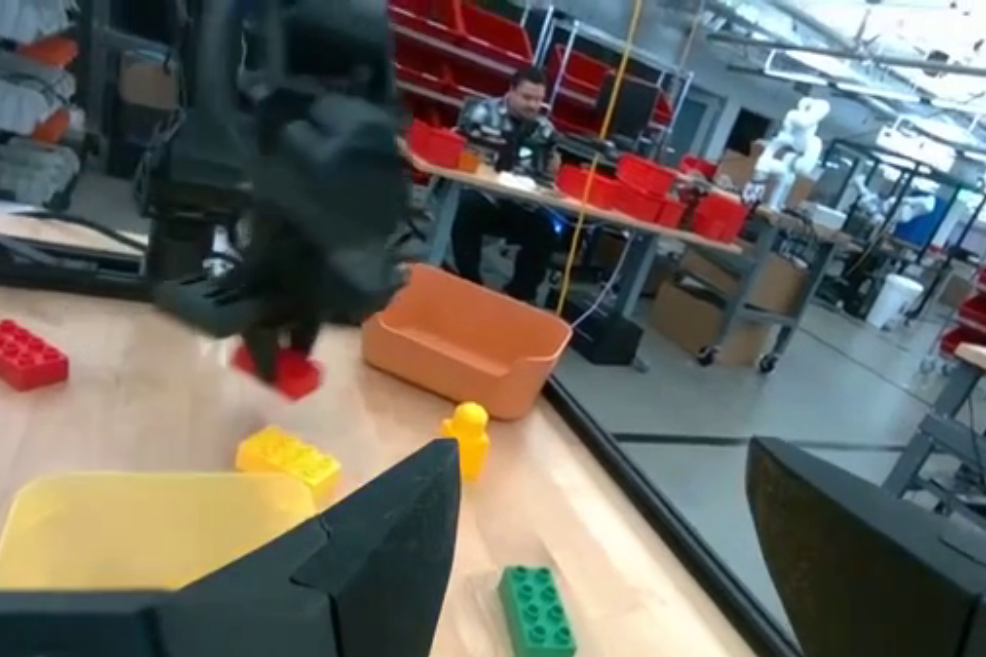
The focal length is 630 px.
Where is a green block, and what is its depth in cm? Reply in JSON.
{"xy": [540, 630], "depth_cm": 35.9}
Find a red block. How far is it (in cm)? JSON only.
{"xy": [2, 347], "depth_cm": 42.7}
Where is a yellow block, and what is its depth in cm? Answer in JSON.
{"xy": [275, 451], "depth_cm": 41.9}
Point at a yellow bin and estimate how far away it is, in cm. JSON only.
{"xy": [106, 529], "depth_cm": 30.4}
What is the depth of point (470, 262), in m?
3.190
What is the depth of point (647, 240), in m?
3.263
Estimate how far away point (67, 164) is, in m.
2.621
